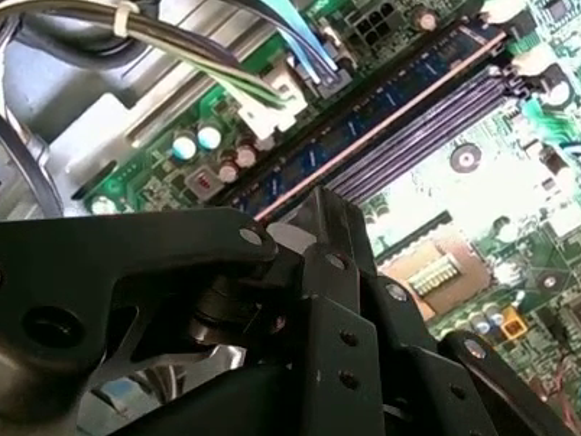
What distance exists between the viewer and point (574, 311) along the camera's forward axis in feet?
0.831

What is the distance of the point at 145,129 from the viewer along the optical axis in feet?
0.704

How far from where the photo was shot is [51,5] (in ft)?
0.449

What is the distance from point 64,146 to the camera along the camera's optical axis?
21.4 centimetres

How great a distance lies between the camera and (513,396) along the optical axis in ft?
0.350

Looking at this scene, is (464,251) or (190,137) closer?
(190,137)

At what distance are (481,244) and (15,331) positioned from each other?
20.3 cm

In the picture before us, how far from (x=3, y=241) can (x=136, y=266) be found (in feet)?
0.061

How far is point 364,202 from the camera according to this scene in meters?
0.225

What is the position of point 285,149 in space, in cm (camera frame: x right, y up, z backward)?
(-0.2, 2.4, -20.4)

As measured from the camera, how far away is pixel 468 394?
0.093m

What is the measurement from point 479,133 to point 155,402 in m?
0.197

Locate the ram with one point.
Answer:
[409,113]

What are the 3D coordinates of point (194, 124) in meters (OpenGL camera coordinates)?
(-0.034, 0.033, -0.205)

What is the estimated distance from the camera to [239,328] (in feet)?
0.362

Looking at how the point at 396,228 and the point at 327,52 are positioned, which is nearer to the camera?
the point at 327,52

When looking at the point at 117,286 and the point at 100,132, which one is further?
the point at 100,132

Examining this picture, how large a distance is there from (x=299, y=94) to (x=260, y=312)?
91 millimetres
